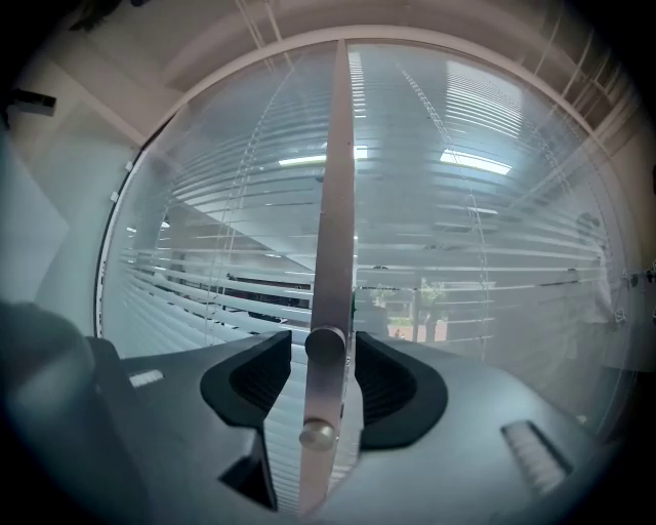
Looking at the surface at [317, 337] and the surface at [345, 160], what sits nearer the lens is the surface at [317, 337].
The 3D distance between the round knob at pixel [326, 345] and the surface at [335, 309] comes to 2.6cm.
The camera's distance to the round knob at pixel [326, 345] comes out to 9.6cm.
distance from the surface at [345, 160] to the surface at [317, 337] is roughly 16.6cm
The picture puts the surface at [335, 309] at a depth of 11.0cm.
